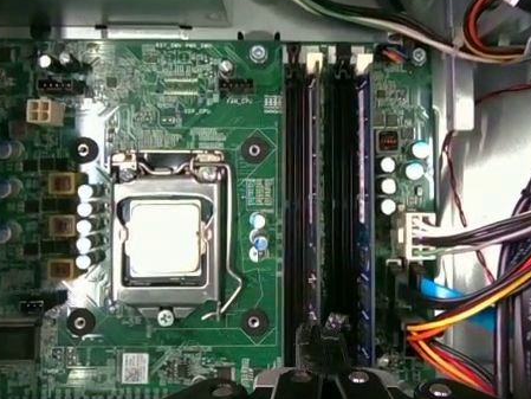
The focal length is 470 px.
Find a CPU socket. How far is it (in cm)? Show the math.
Pixel: (170, 235)
Opposite edges: (168, 305), (171, 151)
Size in pixels = √((171 - 168)² + (305 - 151)²) = 154 px
Actual size ≈ 6.6 cm
Distance = focal length × actual size / size in pixels = 470 × 6.6 / 154 = 20.1 cm
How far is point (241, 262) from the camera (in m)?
0.206
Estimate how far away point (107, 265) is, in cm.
20.2
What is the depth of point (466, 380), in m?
0.166
